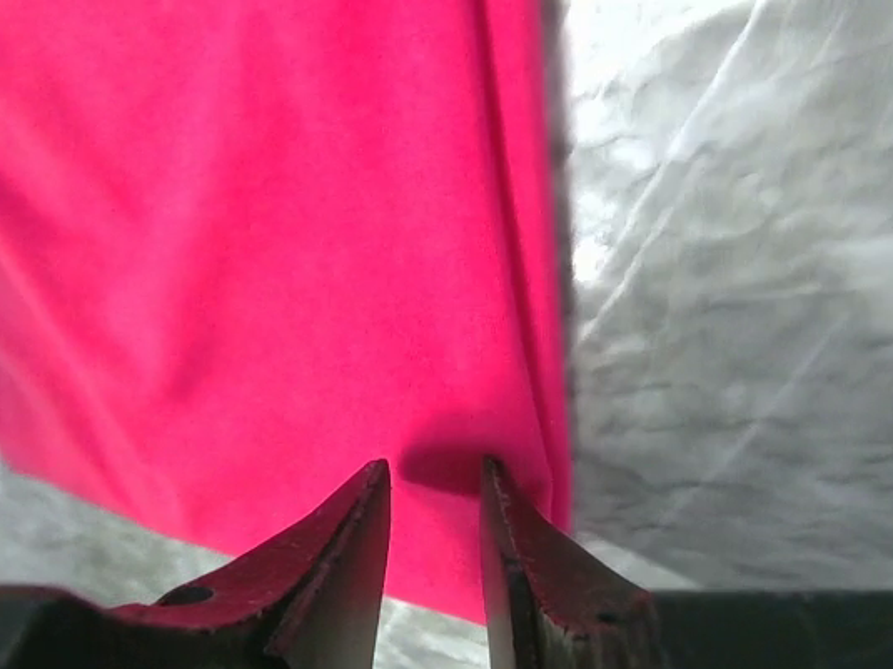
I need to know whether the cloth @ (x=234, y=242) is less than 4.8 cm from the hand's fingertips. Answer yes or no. no
